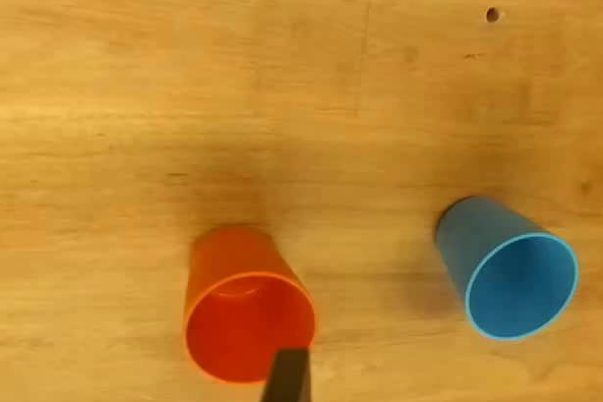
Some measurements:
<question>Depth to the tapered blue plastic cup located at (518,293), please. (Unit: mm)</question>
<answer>493</answer>
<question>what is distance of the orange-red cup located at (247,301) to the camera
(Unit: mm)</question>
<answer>499</answer>
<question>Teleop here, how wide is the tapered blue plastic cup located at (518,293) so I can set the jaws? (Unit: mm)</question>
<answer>72</answer>
